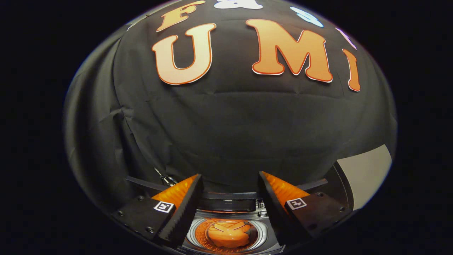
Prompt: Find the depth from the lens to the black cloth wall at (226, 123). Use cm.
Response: 51.3 centimeters

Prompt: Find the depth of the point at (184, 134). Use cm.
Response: 58.9 centimeters

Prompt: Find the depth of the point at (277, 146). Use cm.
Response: 54.6 centimeters

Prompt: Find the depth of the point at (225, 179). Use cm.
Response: 76.4 centimeters

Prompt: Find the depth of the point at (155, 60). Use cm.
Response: 35.5 centimeters

